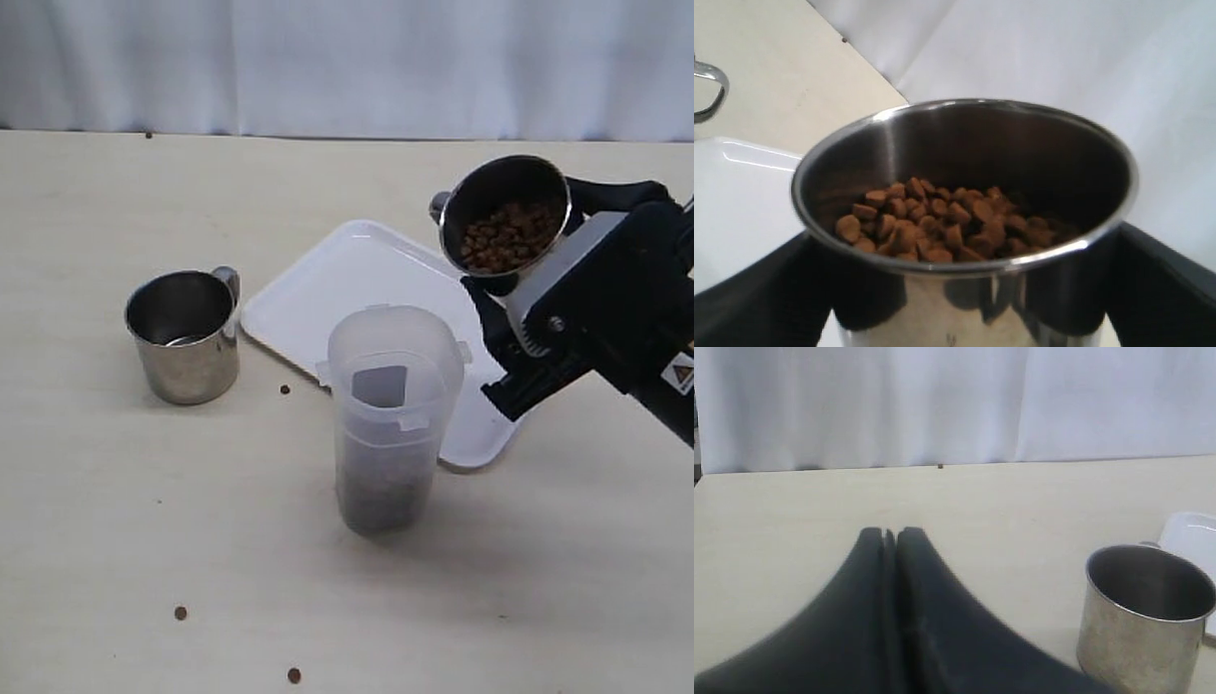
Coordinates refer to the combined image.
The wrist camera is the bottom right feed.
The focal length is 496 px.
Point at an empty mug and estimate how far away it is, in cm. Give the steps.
Location: (1145, 621)
Edge pixels: (1115, 690), (1163, 550)
Size in pixels = √((1163 - 1115)² + (690 - 550)²) = 148 px
Physical size ≈ 10.3 cm
Distance from the camera = focal length · physical size / size in pixels = 496 · 10.3 / 148 = 34.5 cm
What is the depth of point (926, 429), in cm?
66.0
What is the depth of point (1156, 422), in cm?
68.1
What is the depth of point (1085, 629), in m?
0.369
